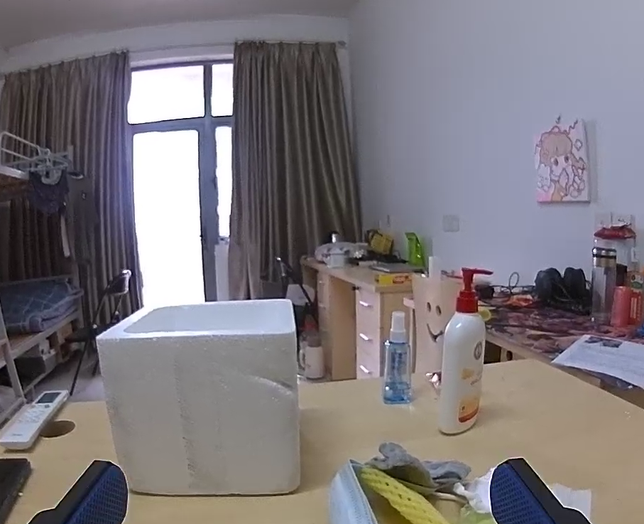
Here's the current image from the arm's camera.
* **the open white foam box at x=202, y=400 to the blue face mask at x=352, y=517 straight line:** 16 centimetres
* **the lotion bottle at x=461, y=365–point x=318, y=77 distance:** 382 centimetres
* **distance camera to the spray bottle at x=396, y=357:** 59 centimetres
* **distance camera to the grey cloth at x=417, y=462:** 31 centimetres
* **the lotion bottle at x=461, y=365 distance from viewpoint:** 47 centimetres
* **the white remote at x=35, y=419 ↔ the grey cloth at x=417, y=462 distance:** 49 centimetres
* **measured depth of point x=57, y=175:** 256 centimetres
